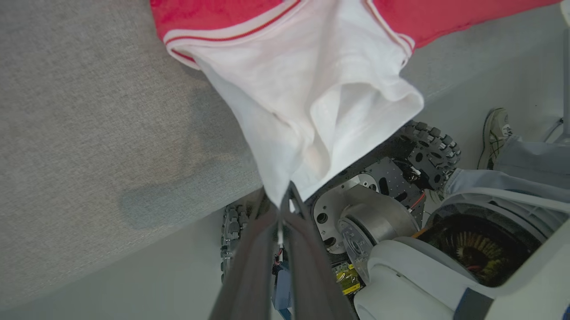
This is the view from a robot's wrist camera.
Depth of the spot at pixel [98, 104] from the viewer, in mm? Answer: The spot at pixel [98, 104] sits about 146 mm away.
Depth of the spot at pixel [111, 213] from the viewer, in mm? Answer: The spot at pixel [111, 213] sits about 172 mm away.
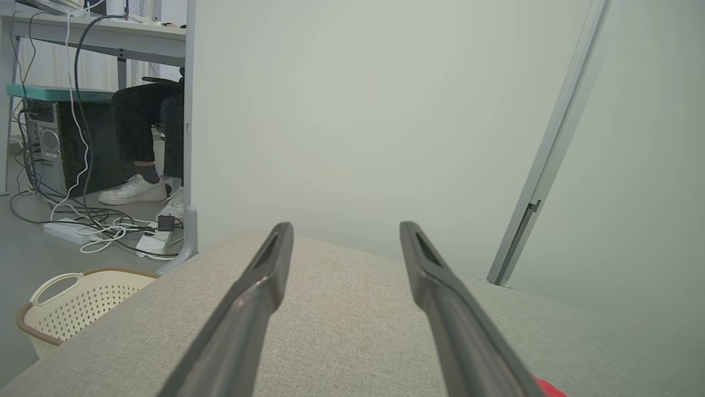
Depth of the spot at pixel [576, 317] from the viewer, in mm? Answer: The spot at pixel [576, 317] sits about 431 mm away.
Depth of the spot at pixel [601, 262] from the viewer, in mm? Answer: The spot at pixel [601, 262] sits about 699 mm away.
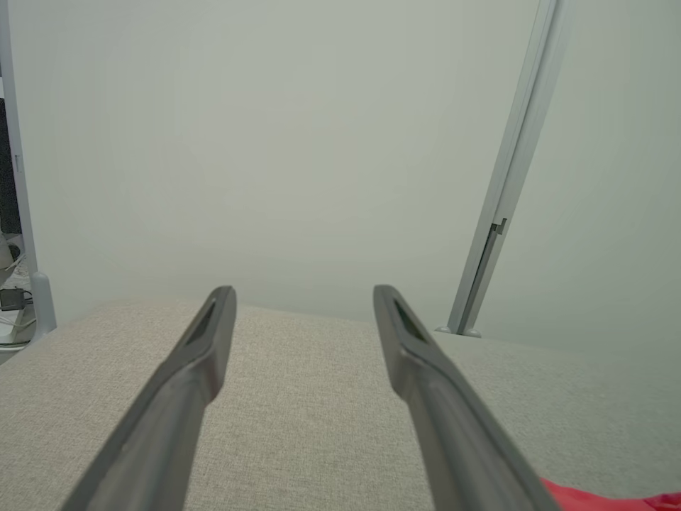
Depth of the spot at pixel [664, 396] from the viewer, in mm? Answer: The spot at pixel [664, 396] sits about 437 mm away.
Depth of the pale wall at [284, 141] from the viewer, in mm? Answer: The pale wall at [284, 141] sits about 633 mm away.
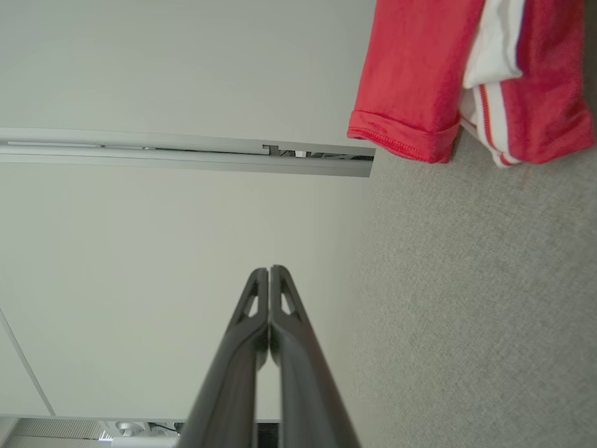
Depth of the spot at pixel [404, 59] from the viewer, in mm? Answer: The spot at pixel [404, 59] sits about 175 mm away.
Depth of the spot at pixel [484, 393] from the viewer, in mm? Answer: The spot at pixel [484, 393] sits about 194 mm away.
